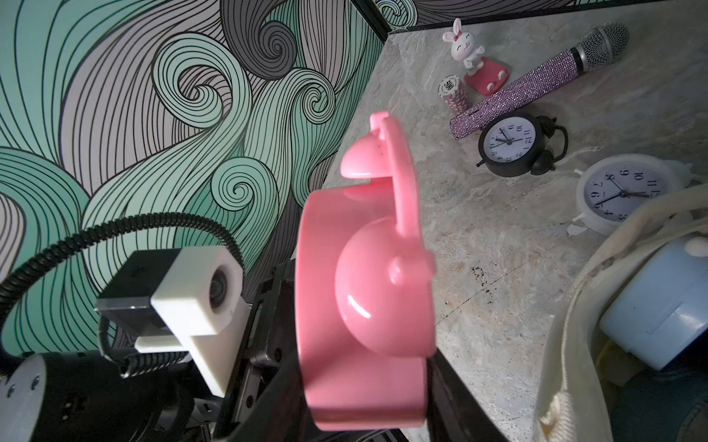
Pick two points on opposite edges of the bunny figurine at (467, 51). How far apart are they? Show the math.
True size ≈ 8.6 cm
Endpoints: (451, 32), (481, 67)
Apparent size = √((481 - 451)² + (67 - 32)²) = 46 px
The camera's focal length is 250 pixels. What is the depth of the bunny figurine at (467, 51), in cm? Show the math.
Distance from the camera = focal length × true size / apparent size = 250 × 8.6 / 46 = 46.7 cm
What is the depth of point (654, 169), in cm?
29.0
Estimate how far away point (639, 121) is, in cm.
32.2
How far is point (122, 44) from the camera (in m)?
0.425
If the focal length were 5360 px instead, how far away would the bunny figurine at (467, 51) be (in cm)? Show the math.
Distance from the camera = focal length × true size / apparent size = 5360 × 8.6 / 46 = 1002.1 cm
